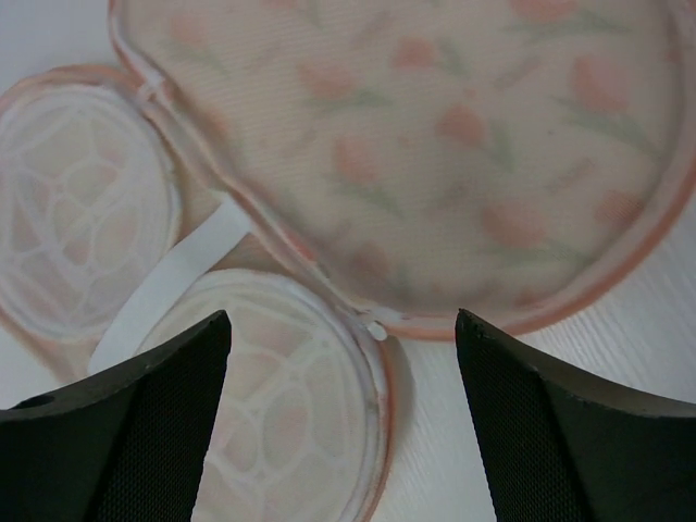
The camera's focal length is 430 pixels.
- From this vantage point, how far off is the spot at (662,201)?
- around 17.3 centimeters
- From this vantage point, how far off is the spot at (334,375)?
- around 21.6 centimeters
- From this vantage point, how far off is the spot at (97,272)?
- around 25.9 centimeters
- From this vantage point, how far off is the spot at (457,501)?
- around 20.4 centimeters
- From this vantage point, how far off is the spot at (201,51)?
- around 23.3 centimeters
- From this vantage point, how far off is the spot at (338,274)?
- around 21.4 centimeters
